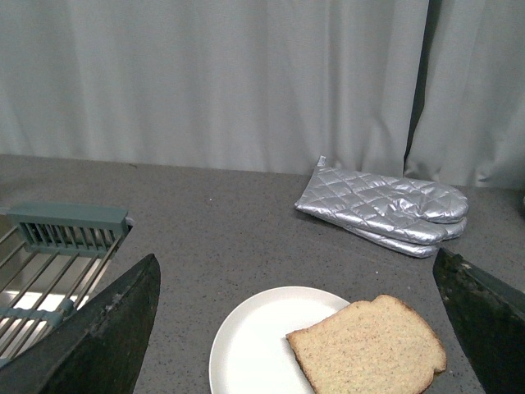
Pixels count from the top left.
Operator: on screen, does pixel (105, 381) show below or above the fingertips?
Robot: Pixel (105, 381) appears below the fingertips in the picture.
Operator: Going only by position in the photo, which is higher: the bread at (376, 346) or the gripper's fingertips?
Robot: The gripper's fingertips are higher in the photo.
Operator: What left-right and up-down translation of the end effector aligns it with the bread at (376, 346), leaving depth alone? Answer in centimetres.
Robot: Roughly 10.4 cm to the right and 22.2 cm down.
